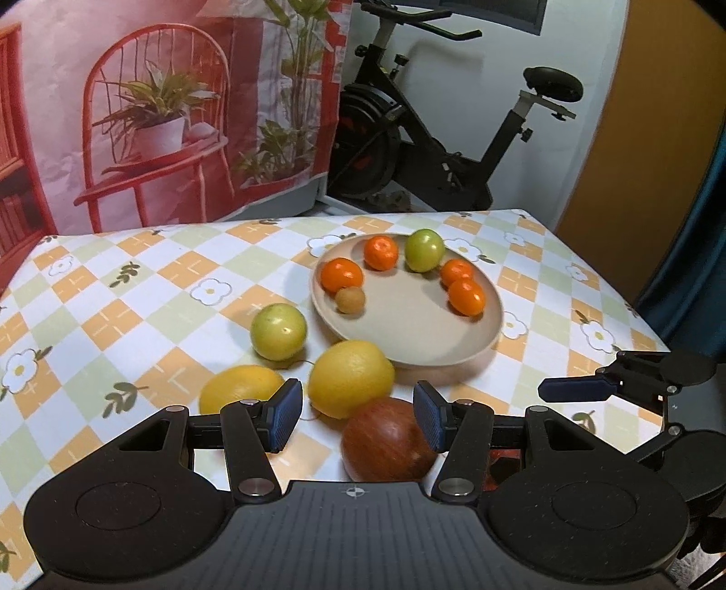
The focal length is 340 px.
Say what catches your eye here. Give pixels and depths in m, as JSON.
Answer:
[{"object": "small brown fruit", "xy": [350, 300], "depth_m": 0.318}, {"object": "checked flower cloth", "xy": [136, 290], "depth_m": 0.319}, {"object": "red printed backdrop", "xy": [159, 113], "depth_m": 0.604}, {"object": "red apple", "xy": [387, 443], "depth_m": 0.178}, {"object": "green apple", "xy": [425, 249], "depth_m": 0.368}, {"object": "beige plate", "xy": [422, 344], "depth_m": 0.312}]

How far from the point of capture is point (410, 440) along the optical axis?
18.1 cm

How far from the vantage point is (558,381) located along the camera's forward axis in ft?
0.684

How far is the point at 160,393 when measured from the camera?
24.0 cm

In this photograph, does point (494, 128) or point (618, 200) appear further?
point (494, 128)

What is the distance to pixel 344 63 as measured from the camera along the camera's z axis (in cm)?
111.9

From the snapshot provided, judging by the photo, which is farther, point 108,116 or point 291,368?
point 108,116

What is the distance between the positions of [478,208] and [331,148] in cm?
65.5

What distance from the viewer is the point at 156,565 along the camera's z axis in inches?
1.36

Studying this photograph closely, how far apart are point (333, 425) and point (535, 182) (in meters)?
1.416

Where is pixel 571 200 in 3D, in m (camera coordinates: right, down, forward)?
(0.557, -0.277, 0.721)

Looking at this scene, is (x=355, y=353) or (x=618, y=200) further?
(x=618, y=200)

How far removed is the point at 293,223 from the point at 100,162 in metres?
0.524

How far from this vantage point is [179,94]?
0.616 meters

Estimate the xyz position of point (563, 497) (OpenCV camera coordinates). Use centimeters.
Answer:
(4.1, 3.8, 5.0)

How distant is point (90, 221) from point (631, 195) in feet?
4.263

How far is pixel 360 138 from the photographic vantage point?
1247 millimetres

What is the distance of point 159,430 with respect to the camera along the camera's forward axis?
0.271ft
